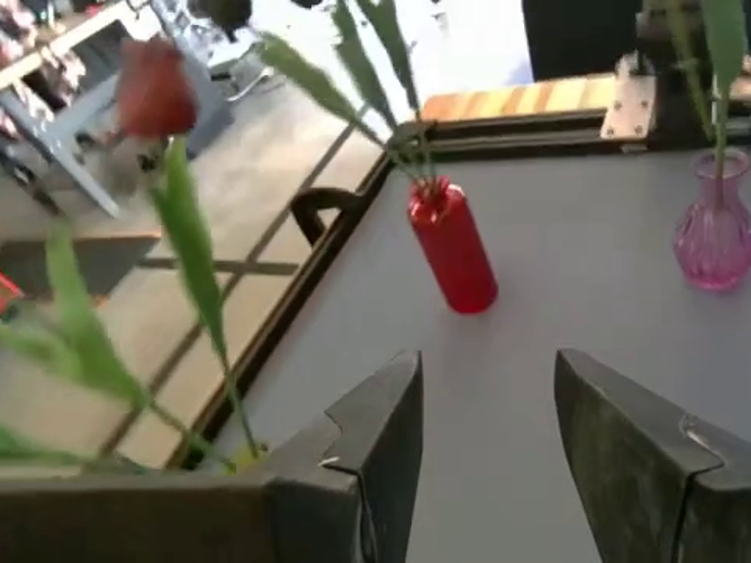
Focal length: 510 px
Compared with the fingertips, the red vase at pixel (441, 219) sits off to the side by one centimetre left.
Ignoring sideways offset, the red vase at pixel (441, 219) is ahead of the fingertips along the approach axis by thirty centimetres.
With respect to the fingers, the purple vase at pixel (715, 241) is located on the right.
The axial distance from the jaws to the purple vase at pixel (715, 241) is twenty-seven centimetres.
